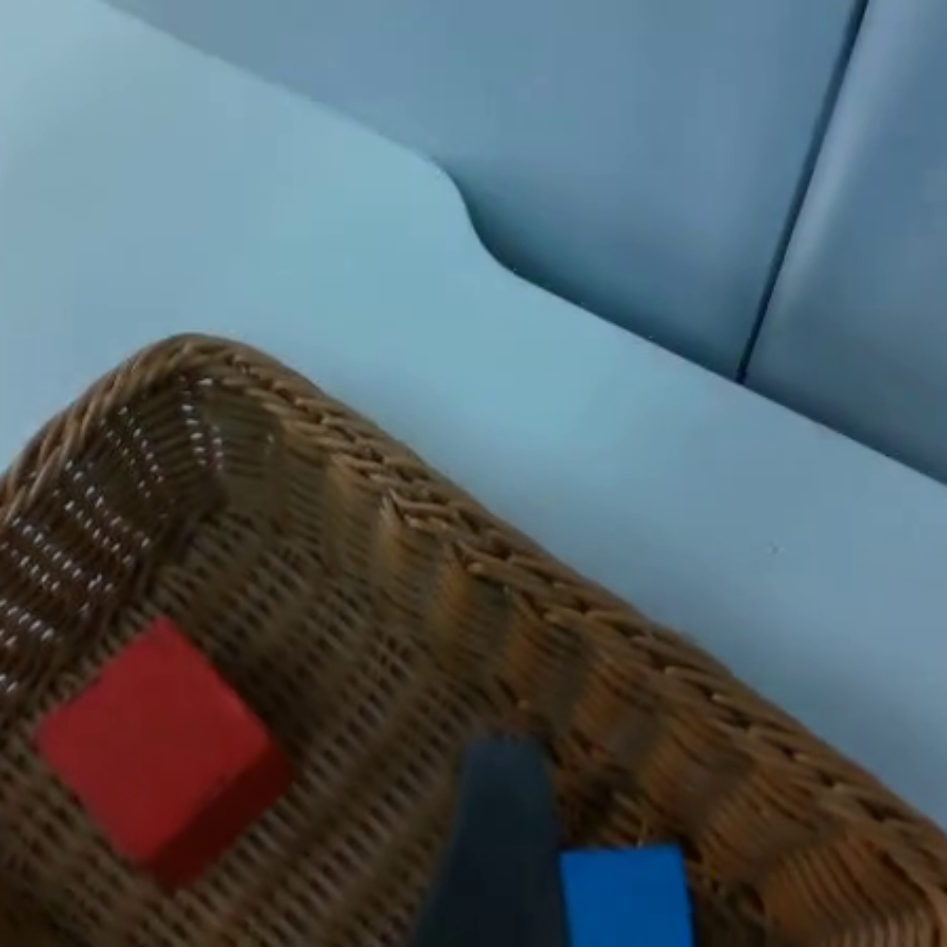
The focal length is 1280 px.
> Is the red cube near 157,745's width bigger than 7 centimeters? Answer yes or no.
no
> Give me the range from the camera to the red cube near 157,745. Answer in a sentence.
I'd estimate 34.8 centimeters.
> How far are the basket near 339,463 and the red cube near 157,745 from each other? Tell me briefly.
9.6 centimeters
